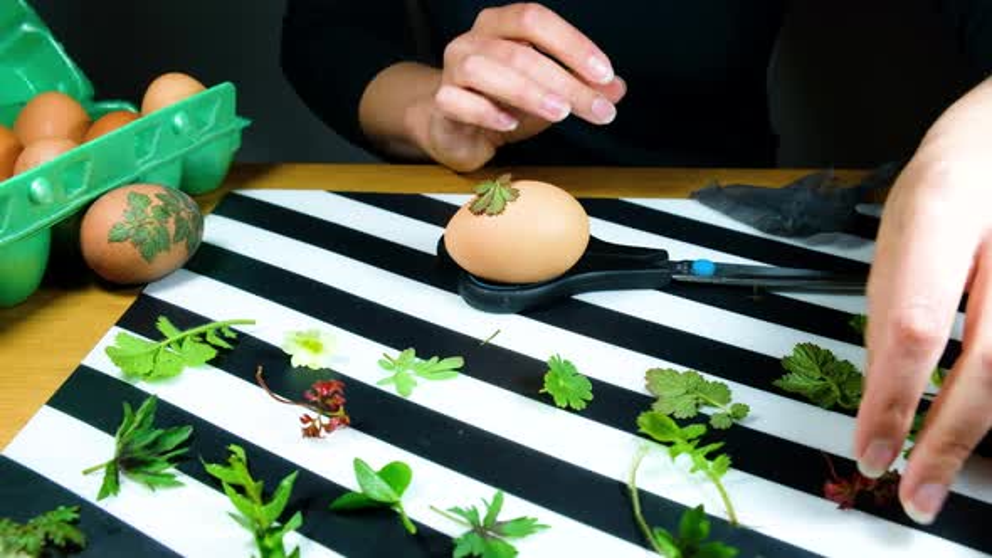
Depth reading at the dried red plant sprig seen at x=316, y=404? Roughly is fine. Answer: Approximately 546 mm.
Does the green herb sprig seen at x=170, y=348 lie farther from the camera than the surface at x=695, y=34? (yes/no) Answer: No.
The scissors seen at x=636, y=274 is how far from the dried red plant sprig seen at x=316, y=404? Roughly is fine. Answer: Approximately 144 mm.
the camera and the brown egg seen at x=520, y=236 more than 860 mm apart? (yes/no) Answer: No.
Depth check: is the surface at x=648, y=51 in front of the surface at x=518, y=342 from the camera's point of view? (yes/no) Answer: No.
